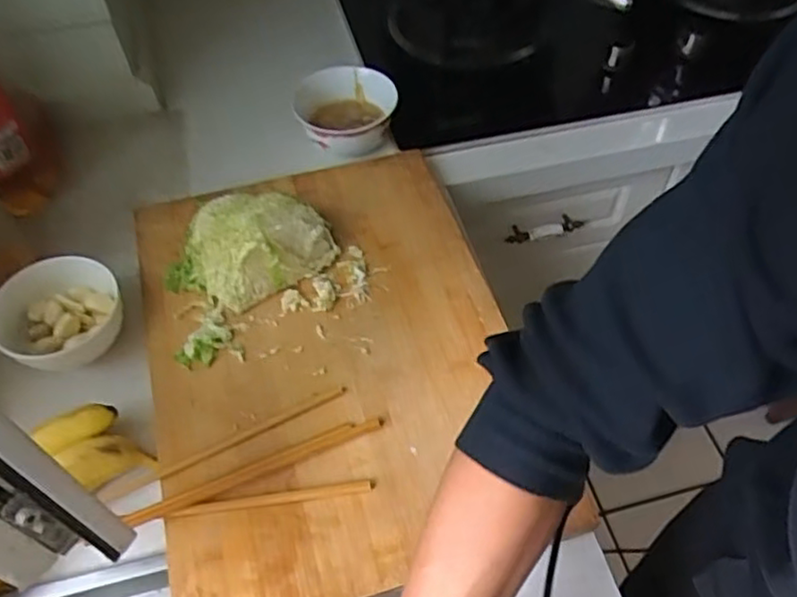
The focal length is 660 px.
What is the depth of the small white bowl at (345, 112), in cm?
80.0
